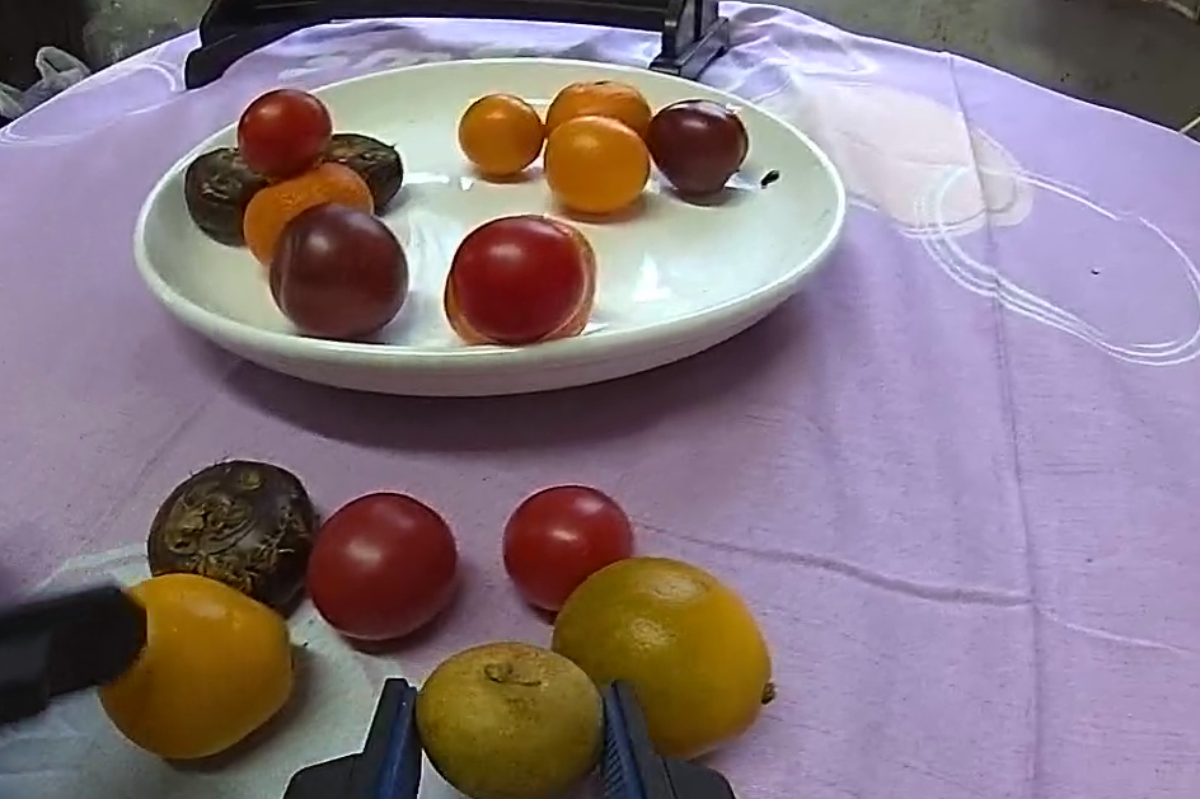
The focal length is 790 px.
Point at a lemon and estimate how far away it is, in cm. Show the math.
Location: (651, 624)
Opposite edges: (595, 571), (750, 725)
Span in pixels = sqrt((750 - 595)^2 + (725 - 571)^2) = 218 px
Physical span ≈ 4.0 cm
Distance = focal length * physical span / span in pixels = 790 * 4.0 / 218 = 14.5 cm
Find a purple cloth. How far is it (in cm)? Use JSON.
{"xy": [1082, 526], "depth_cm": 17.5}
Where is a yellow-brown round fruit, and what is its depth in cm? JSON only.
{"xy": [214, 670], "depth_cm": 13.7}
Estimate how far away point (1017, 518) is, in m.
0.180
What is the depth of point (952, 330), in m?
0.232
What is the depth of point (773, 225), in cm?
26.4
